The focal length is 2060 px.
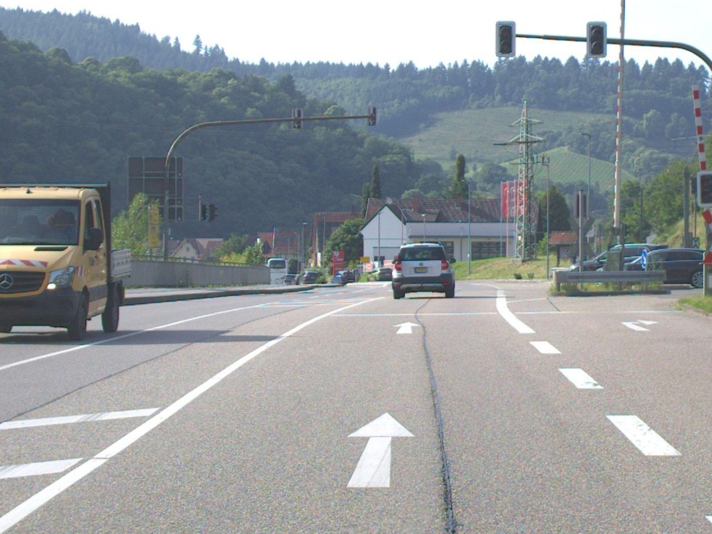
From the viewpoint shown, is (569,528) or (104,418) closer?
(569,528)

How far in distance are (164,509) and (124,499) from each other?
14.1 inches

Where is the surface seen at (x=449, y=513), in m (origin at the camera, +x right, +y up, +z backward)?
(0.50, -1.30, -10.96)

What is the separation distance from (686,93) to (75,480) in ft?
116

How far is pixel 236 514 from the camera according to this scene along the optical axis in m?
10.9

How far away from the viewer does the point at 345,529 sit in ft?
34.0

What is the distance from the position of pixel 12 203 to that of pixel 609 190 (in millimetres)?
31307

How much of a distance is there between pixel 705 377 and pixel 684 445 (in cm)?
660

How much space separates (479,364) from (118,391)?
5301 millimetres

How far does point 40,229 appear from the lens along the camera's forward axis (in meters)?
30.7

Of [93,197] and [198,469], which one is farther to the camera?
[93,197]

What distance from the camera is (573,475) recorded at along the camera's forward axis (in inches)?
496

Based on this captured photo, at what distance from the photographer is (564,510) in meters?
11.0

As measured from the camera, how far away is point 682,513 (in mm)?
10782

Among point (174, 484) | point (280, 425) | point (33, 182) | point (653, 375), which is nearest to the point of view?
point (174, 484)

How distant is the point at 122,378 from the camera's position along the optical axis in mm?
20888

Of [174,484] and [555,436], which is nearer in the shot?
[174,484]

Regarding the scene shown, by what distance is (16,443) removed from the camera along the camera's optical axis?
569 inches

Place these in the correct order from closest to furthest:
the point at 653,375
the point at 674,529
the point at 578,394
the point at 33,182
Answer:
the point at 674,529 → the point at 578,394 → the point at 653,375 → the point at 33,182

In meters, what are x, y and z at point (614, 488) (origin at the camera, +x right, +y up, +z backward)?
(1.50, -1.28, -11.91)

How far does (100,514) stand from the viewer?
10822mm

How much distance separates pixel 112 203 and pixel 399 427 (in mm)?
17631

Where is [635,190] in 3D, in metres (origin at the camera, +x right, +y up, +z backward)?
(8.37, 2.28, -61.57)
